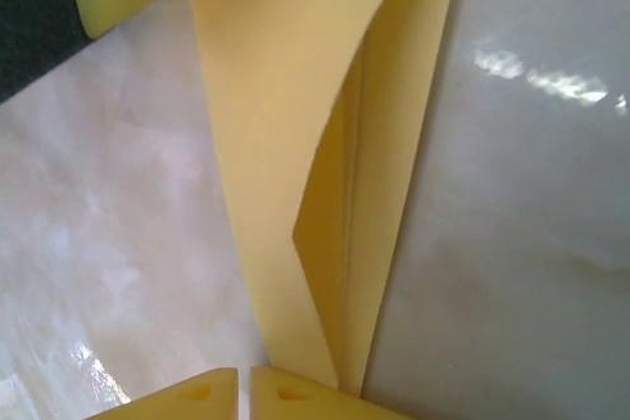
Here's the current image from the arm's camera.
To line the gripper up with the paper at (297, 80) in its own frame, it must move 56 mm up.
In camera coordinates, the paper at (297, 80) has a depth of 76 mm.
